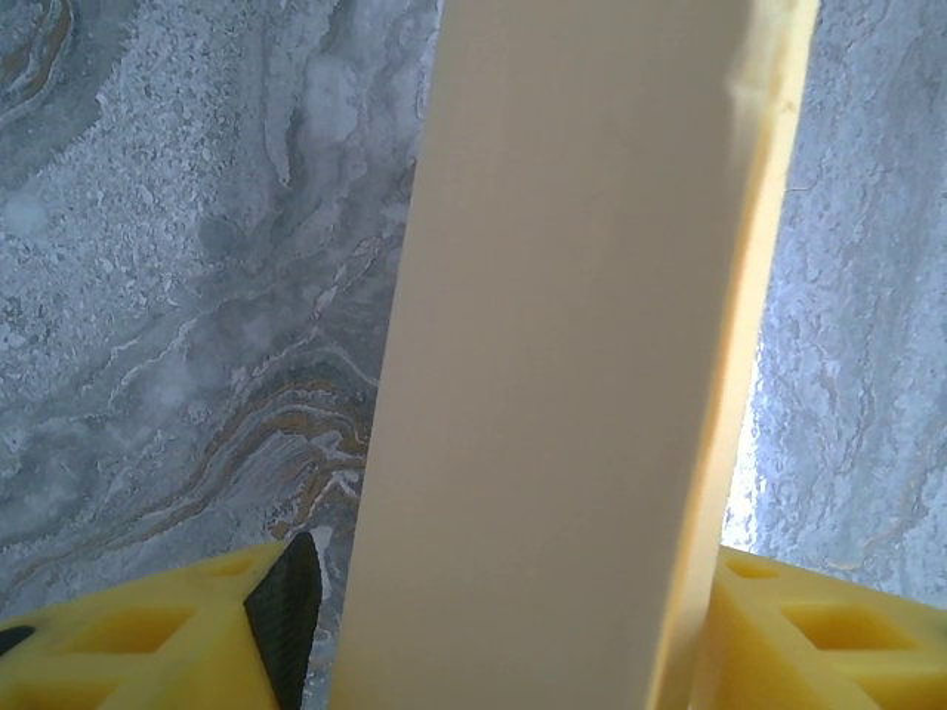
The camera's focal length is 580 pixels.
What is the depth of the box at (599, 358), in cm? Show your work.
Real span ≈ 4.2 cm
Opposite edges: (391, 323), (747, 384)
Apparent span = sqrt((747 - 391)^2 + (384 - 323)^2) = 361 px
Distance = focal length * real span / apparent span = 580 * 4.2 / 361 = 6.7 cm
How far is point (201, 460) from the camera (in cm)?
16.6
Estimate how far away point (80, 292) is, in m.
0.164
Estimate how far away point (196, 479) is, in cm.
16.6
